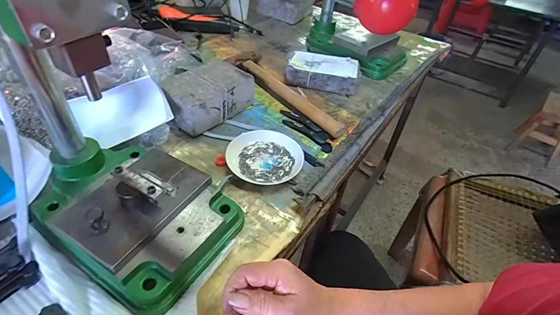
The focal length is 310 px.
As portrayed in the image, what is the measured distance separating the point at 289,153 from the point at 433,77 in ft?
4.92

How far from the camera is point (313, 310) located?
279mm

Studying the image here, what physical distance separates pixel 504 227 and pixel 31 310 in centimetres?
76.6

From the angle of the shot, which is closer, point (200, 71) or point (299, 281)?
point (299, 281)

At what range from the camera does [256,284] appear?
283 millimetres

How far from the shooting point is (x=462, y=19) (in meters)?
1.65

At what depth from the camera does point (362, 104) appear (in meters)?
0.64

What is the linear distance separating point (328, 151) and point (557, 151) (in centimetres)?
117.0

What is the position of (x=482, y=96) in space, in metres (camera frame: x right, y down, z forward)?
(0.997, -0.298, 1.546)

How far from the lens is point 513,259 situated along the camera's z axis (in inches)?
23.33

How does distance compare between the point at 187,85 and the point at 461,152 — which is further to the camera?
the point at 461,152

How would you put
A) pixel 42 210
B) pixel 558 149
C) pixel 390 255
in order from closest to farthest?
pixel 42 210
pixel 390 255
pixel 558 149

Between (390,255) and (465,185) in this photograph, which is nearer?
(465,185)

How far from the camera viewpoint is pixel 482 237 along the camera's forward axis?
2.007 feet

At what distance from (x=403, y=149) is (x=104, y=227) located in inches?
48.42

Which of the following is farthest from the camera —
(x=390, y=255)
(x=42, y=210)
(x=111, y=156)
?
(x=390, y=255)

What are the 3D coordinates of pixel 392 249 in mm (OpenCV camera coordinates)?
(348, 286, 975)

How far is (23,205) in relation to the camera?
1.137 feet

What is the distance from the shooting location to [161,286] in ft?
1.06

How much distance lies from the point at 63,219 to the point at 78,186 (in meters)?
0.07

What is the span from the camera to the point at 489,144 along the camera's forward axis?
53.39 inches

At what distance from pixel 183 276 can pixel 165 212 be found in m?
0.07

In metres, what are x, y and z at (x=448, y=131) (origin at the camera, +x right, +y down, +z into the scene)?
(0.747, -0.117, 1.394)
